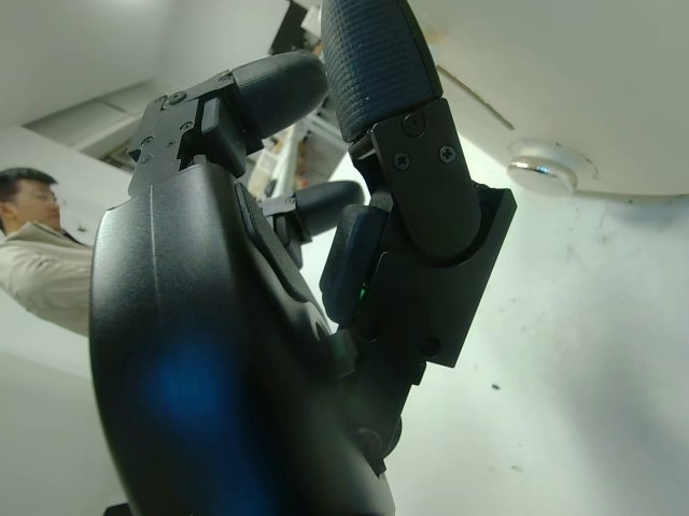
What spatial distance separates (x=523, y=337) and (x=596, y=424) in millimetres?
53

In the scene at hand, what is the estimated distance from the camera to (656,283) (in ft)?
0.48

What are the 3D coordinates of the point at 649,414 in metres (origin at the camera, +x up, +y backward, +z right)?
(-0.071, -0.133, 0.135)

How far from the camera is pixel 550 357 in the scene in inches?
6.88

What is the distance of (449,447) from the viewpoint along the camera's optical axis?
20.5cm

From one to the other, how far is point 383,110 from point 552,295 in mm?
174

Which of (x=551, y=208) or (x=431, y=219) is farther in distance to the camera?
(x=551, y=208)

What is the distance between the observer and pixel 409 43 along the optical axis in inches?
2.68

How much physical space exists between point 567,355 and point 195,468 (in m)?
0.19

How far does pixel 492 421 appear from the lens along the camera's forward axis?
0.19m

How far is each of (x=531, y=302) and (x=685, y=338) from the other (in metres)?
0.07

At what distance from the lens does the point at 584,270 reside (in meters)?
0.18

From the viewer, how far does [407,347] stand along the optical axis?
0.257ft

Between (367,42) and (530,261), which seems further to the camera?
(530,261)

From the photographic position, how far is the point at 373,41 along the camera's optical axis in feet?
0.22

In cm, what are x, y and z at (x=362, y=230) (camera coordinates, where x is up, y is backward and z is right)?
(0.5, -7.6, 0.6)

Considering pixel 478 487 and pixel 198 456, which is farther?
pixel 478 487

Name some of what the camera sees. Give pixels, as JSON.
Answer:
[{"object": "person", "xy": [32, 247]}]
